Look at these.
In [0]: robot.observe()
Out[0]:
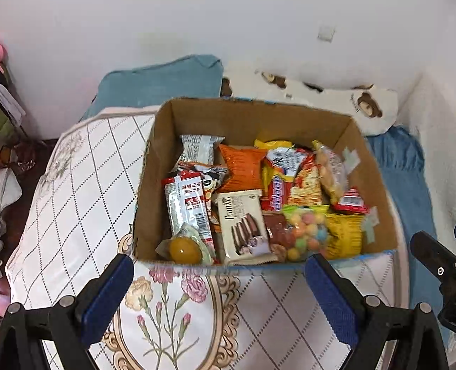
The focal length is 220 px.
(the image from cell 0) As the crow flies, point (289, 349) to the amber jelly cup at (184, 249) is twenty-one centimetres.
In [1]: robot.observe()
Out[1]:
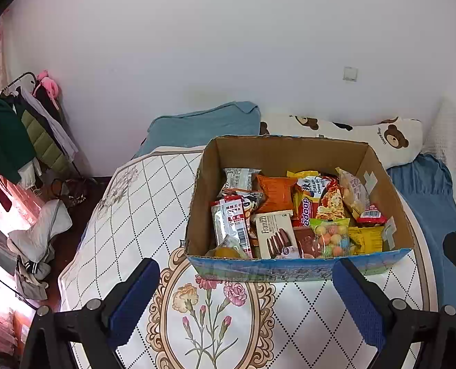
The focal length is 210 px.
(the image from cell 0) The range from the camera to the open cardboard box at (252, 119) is thirty-five centimetres.
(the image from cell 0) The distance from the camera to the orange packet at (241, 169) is thirty-two centimetres.
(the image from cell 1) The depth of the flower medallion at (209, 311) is twenty-nine centimetres.
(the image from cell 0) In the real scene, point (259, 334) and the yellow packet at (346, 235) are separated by nineteen centimetres, point to point.
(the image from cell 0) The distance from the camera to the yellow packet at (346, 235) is twenty-seven centimetres.
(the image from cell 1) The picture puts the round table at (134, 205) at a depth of forty-four centimetres.
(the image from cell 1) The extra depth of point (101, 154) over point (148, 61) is fifty-nine centimetres.
